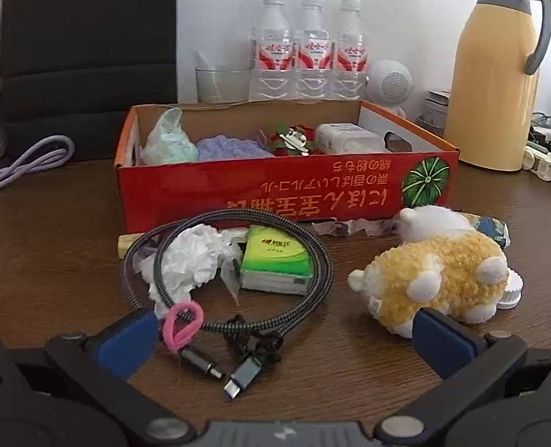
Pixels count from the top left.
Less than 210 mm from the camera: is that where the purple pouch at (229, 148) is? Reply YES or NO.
NO
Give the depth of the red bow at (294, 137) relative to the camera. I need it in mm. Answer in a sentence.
Looking through the camera, the red bow at (294, 137) is about 494 mm away.
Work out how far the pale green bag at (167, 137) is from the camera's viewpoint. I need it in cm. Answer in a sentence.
From where the picture was taken, the pale green bag at (167, 137) is about 42.9 cm away.
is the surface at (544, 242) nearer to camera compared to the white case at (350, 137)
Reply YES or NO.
YES
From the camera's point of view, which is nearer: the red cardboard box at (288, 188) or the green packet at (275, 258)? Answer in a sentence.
Of the red cardboard box at (288, 188) and the green packet at (275, 258), the one in front from the camera's view is the green packet.
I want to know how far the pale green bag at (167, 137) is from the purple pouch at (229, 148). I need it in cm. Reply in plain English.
Straight-line distance, the pale green bag at (167, 137) to the purple pouch at (229, 148): 9.8 cm.
